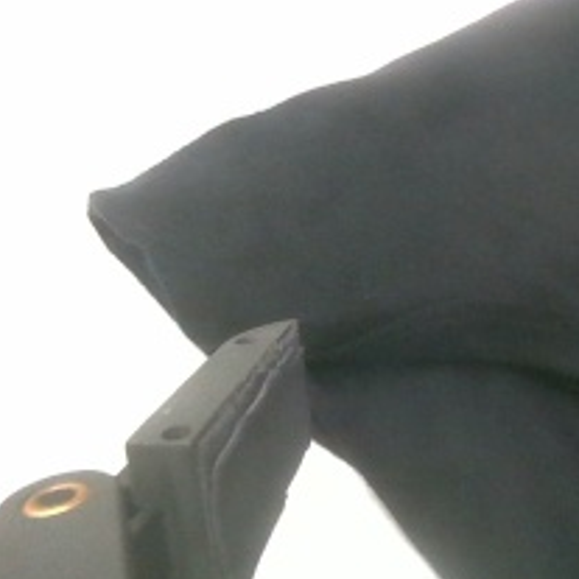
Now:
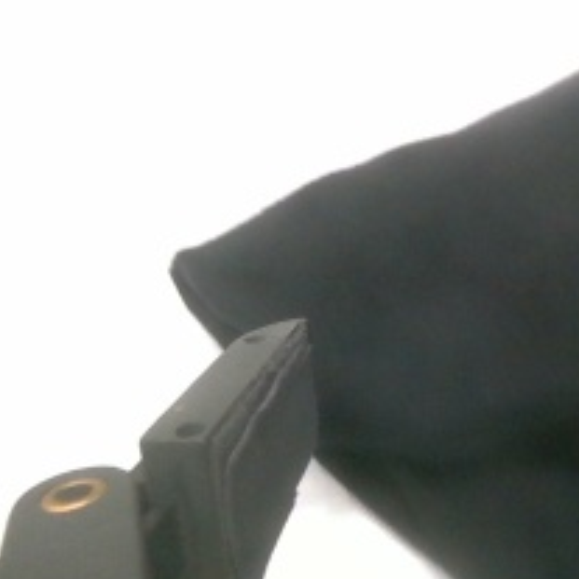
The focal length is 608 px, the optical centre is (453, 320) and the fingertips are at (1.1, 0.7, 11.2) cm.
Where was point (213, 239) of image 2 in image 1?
[132, 181]
